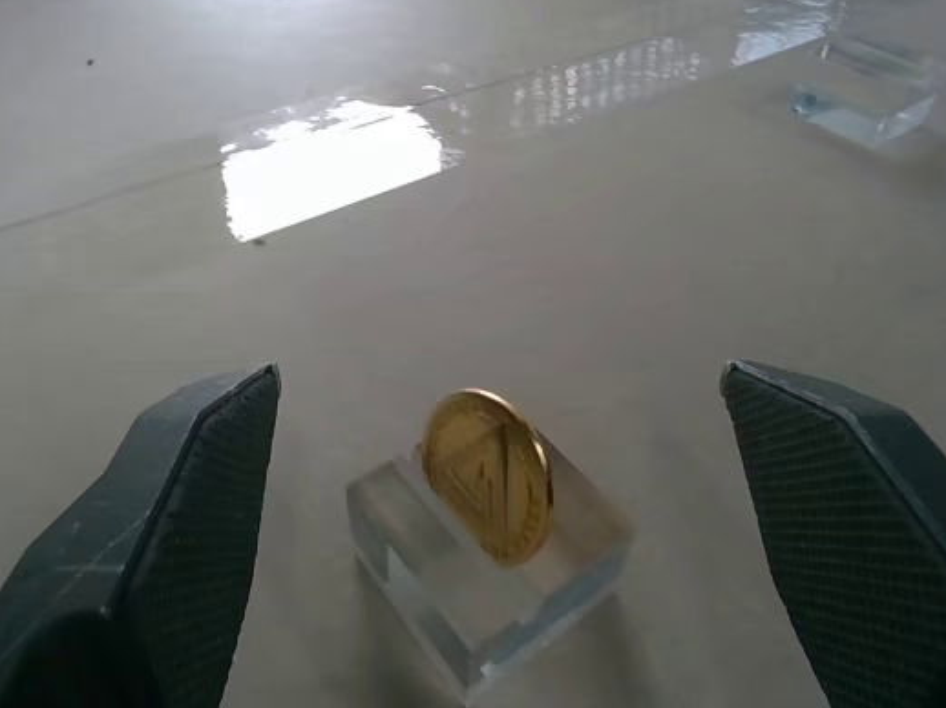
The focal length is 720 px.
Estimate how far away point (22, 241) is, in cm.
19.3
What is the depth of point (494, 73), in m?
0.264
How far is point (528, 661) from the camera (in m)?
0.113
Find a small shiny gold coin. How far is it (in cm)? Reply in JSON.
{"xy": [483, 457], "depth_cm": 10.6}
